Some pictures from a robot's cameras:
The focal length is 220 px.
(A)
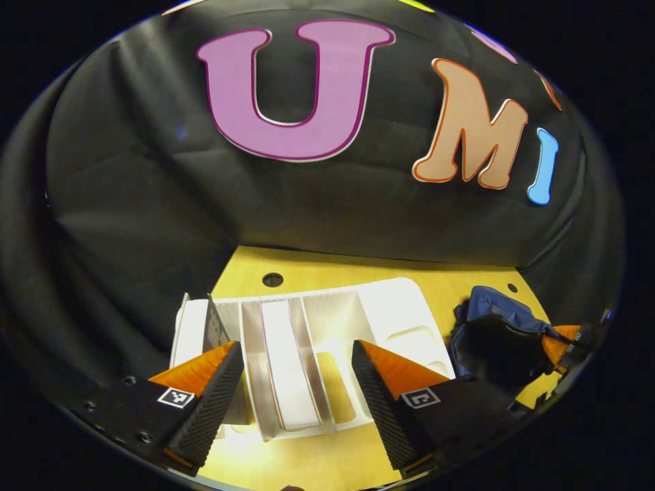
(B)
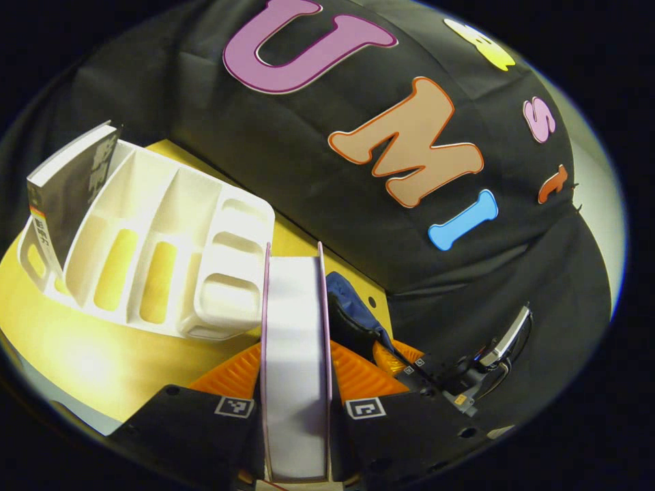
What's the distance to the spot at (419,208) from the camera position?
around 539 millimetres
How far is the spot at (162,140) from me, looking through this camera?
around 432 millimetres
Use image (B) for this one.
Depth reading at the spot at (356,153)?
around 433 millimetres
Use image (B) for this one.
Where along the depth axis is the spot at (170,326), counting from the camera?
around 263 millimetres
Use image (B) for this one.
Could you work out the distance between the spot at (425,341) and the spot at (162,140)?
around 1376 millimetres
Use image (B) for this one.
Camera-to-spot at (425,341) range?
around 888 millimetres
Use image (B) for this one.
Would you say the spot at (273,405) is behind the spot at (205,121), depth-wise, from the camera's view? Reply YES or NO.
NO
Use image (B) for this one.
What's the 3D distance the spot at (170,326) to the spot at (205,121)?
around 512 millimetres
